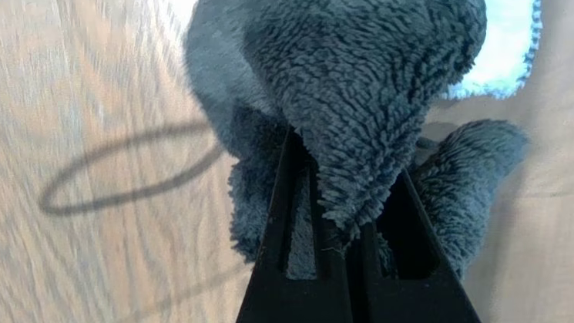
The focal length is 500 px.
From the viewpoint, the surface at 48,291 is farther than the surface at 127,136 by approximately 0.040m.
